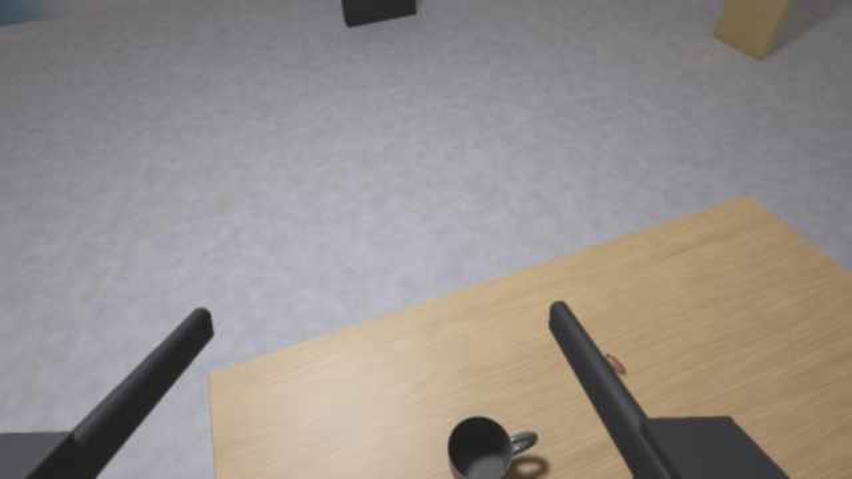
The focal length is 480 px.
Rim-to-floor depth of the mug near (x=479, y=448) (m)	0.059 m
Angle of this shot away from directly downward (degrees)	43 degrees
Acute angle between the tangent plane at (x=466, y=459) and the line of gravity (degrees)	90 degrees
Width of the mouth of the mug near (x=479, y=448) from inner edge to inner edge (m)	0.070 m
